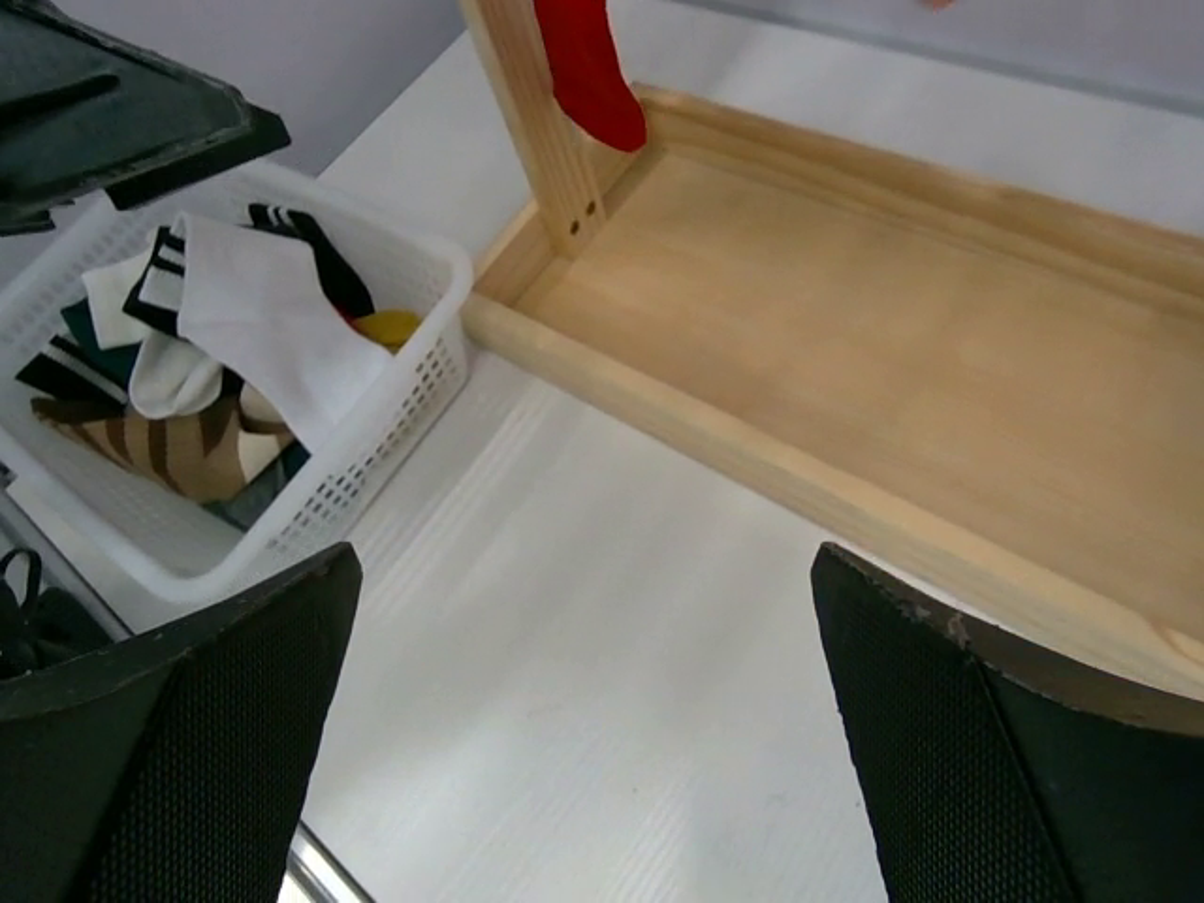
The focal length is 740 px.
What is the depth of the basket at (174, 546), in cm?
46.3
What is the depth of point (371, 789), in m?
0.419
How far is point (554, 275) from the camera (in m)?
0.559
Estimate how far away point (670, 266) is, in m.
0.539
